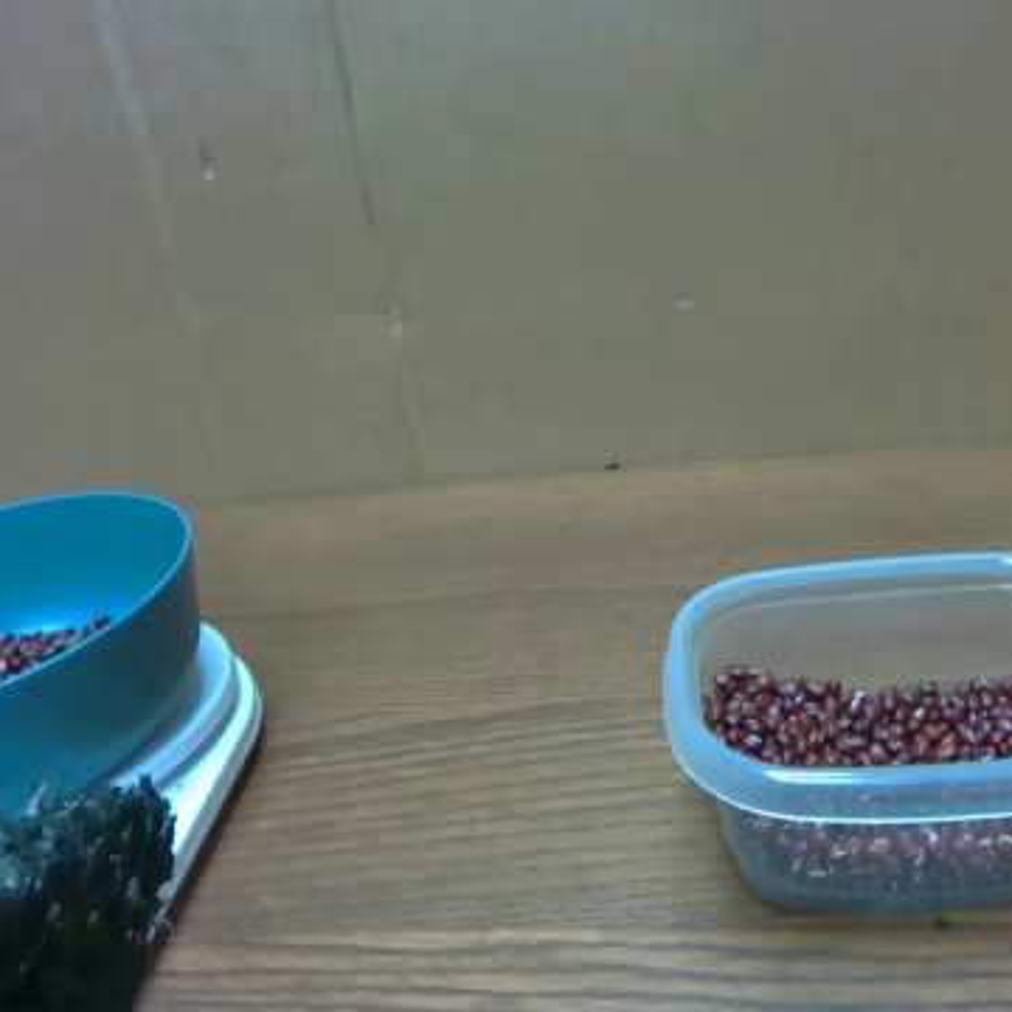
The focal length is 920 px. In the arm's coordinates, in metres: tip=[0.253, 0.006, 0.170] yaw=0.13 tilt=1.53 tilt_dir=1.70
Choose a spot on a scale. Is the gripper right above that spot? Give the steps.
Scale: pixel (192, 754)
Going straight down, the gripper lands: below the image
Gap right in the image ≈ -0.186 m
Gap up in the image ≈ 0.205 m
Image right, in the arm's axes = (cos(yaw), sin(yaw)) = (cos(0.13), sin(0.13)) = (0.992, 0.130)
Image up, in the arm's axes = (-sin(yaw), cos(yaw)) = (-0.130, 0.992)
Move = gap right · image right + gap up · image up = -0.186 · (0.992, 0.130) + 0.205 · (-0.130, 0.992) = (-0.211, 0.179) m
Target = tip + move = (0.253, 0.006) + (-0.211, 0.179) = (0.042, 0.185) m
Distance to move = √((-0.211)² + 0.179²) = 0.277 m
Lined up (within 0.02 m)? 0.277 ≥ 0.02, so no
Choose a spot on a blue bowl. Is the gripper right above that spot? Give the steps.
Blue bowl: pixel (23, 566)
Going straight down, the gripper lands: below the image
Gap right in the image ≈ -0.283 m
Gap up in the image ≈ 0.282 m
Image right, in the arm's axes = (cos(yaw), sin(yaw)) = (cos(0.13), sin(0.13)) = (0.992, 0.130)
Image up, in the arm's axes = (-sin(yaw), cos(yaw)) = (-0.130, 0.992)
Move = gap right · image right + gap up · image up = -0.283 · (0.992, 0.130) + 0.282 · (-0.130, 0.992) = (-0.317, 0.243) m
Target = tip + move = (0.253, 0.006) + (-0.317, 0.243) = (-0.064, 0.249) m
Distance to move = √((-0.317)² + 0.243²) = 0.399 m
Lined up (within 0.02 m)? 0.399 ≥ 0.02, so no
